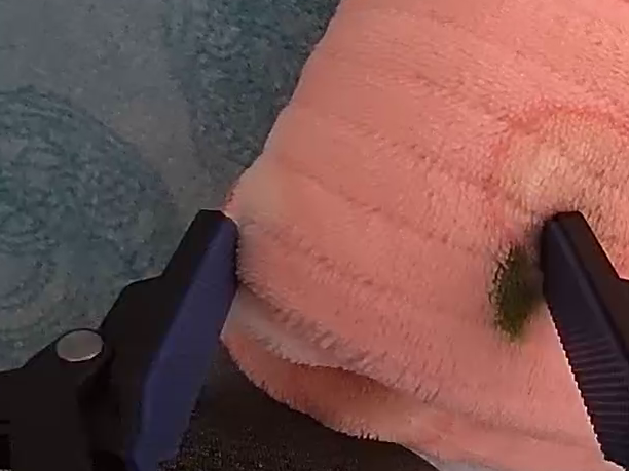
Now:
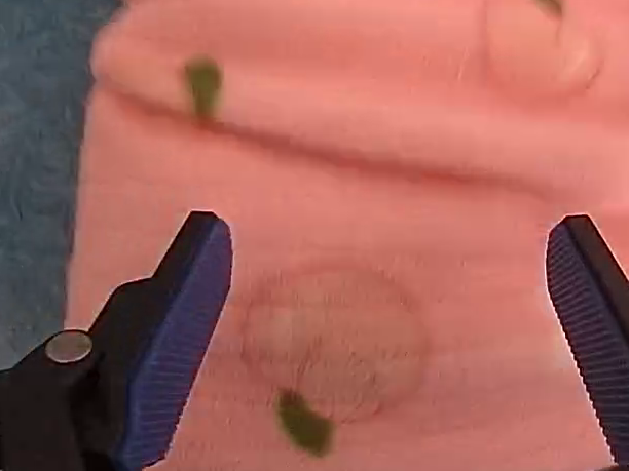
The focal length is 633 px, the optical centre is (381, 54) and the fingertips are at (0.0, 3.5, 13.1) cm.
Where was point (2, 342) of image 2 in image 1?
[185, 139]
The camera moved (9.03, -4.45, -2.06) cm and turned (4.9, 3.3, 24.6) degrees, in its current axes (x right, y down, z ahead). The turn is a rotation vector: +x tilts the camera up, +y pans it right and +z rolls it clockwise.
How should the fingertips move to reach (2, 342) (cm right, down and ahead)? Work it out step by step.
In image 1: (185, 139)
Lens distortion: too large to triangulate
Depth by eye ~ 17.9 cm
Right of the camera ~ -13.5 cm
Down from the camera ~ 10.3 cm
Offset = (right, down, depth) - fingertips = (-13.5, 10.3, 17.9) - (0.0, 3.5, 13.1) = (-13.5, 6.8, 4.8) cm
Is that point where the fingertips would close? no
